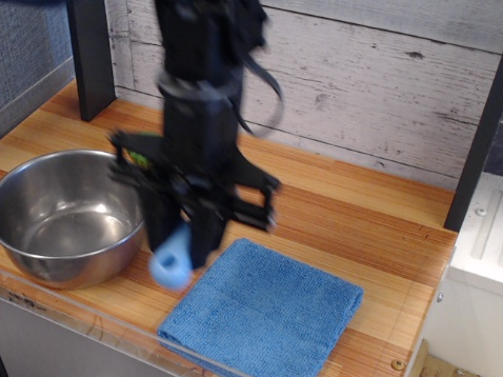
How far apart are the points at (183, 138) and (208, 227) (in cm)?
5.2
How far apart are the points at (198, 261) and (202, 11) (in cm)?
13.9
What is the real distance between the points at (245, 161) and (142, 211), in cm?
6.6
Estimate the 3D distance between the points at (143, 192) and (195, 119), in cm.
5.8
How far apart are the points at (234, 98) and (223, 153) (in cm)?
3.1
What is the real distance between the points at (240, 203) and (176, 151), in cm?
4.6
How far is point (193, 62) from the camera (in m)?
0.307
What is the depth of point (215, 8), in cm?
30.7
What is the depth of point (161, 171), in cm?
36.1
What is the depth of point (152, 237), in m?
0.380
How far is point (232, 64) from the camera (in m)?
0.310
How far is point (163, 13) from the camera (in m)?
0.310
